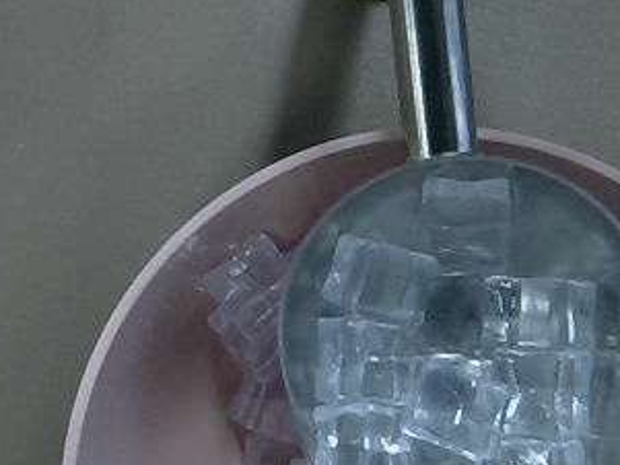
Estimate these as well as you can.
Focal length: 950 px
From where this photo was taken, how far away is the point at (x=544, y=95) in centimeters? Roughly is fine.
Approx. 36 centimeters
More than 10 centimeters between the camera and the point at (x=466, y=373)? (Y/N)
Y
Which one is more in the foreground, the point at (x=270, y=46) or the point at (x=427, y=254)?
The point at (x=427, y=254)
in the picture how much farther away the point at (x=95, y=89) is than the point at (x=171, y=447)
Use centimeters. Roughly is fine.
Approx. 7 centimeters
